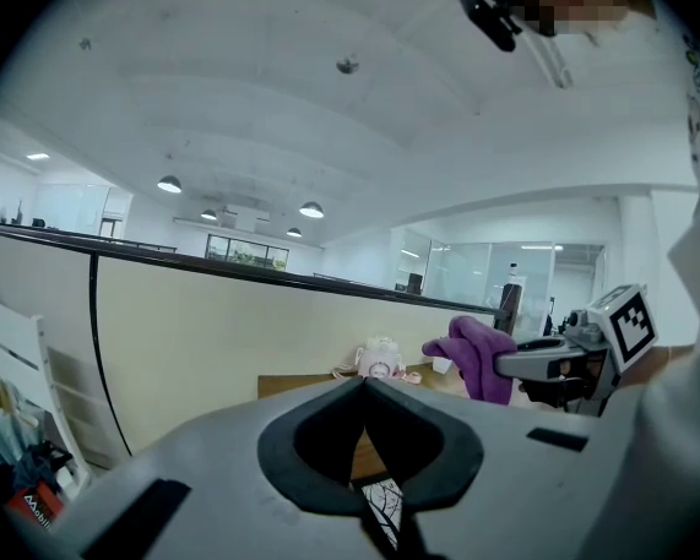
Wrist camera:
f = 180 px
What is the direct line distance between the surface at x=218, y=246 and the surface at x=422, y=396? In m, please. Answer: 6.24m
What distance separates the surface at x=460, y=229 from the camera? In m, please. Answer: 3.59m
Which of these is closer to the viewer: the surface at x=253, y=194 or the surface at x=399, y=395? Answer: the surface at x=399, y=395
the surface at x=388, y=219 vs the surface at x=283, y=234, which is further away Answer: the surface at x=283, y=234
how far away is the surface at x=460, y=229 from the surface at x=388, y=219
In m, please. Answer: 1.81m
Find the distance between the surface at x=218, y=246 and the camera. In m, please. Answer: 4.81m
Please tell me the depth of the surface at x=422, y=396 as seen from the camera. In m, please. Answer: 0.07m
